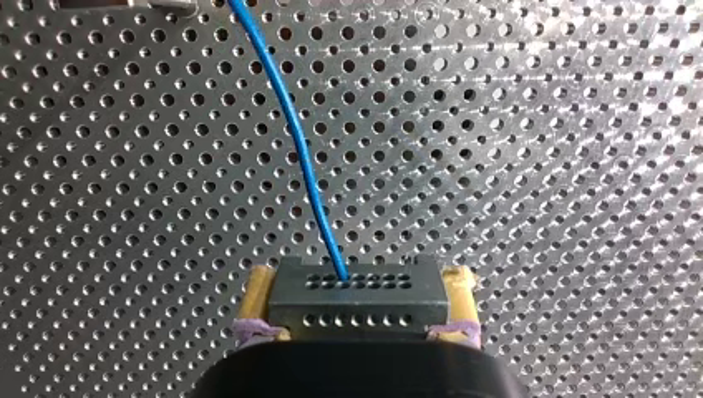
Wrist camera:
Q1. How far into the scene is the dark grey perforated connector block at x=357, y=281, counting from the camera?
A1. It's about 12.0 cm away.

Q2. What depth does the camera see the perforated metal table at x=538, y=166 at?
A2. 35.3 cm from the camera.

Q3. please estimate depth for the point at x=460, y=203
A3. The depth is 35.8 cm.

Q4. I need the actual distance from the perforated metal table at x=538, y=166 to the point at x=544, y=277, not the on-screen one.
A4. It comes to 8.7 cm.

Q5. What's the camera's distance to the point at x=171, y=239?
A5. It's roughly 36.6 cm from the lens.

